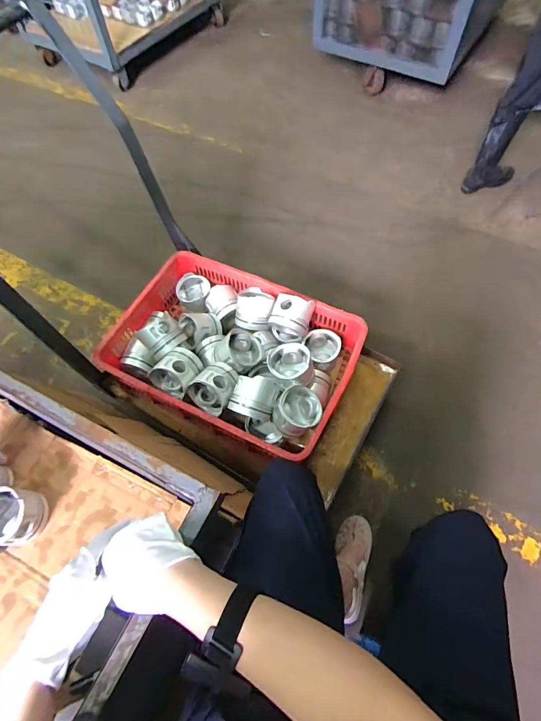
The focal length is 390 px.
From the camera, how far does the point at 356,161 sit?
174.7cm

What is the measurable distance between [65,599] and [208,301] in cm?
86.5

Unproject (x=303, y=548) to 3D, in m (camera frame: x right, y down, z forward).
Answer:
(0.051, 0.289, 0.594)

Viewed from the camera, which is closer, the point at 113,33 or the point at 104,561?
the point at 104,561

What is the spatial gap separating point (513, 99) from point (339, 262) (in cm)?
82.9

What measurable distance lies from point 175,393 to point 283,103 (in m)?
1.86

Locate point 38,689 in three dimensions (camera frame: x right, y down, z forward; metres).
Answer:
(-0.204, 0.290, 0.340)

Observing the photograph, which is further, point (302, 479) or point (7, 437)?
point (7, 437)

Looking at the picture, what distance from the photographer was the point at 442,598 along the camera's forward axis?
610 millimetres

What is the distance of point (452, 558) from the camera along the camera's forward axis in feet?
2.07

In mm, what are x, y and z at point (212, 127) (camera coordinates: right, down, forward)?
(-306, -1236, 2044)

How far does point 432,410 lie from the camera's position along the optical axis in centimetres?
127.1

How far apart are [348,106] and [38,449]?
2.20 metres

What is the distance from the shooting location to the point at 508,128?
144.9 cm

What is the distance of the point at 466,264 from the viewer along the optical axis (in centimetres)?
153.8

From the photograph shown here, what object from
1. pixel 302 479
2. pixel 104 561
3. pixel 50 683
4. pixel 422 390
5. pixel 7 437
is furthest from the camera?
pixel 422 390

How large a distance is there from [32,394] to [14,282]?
3.900 feet

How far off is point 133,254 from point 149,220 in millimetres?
146

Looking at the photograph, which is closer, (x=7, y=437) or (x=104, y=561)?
(x=104, y=561)

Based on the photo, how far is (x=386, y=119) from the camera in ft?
6.30

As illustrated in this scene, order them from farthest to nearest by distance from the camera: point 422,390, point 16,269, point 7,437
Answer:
point 16,269 → point 422,390 → point 7,437

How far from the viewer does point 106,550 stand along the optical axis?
432 mm

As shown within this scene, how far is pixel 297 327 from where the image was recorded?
1026mm
